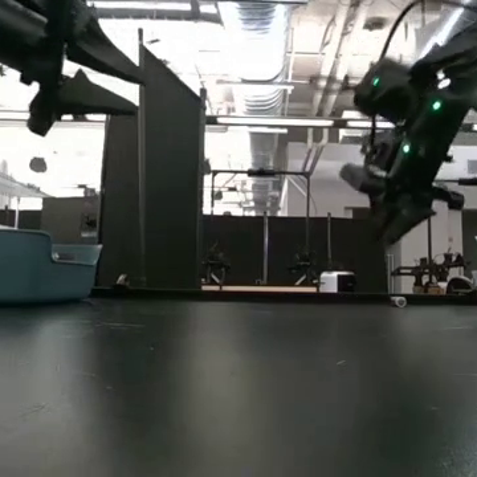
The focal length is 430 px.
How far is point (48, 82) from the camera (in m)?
0.423
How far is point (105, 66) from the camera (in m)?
0.392
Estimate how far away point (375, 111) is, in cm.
55.5
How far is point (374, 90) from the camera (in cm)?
53.7
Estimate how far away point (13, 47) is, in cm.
37.6
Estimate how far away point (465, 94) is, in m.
0.489
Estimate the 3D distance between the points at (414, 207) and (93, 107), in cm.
40.6
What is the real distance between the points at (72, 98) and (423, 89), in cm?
38.9
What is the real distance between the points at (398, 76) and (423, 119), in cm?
6.7
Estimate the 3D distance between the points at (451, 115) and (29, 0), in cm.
44.4
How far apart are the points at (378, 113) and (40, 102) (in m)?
0.387
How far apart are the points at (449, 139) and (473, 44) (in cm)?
10.4
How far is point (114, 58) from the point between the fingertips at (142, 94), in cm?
4.7
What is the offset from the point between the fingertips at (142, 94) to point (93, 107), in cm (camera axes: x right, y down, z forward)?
-4.7, 1.5, -0.6
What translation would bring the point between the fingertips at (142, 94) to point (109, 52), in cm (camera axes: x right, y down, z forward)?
-1.9, -2.6, -3.9
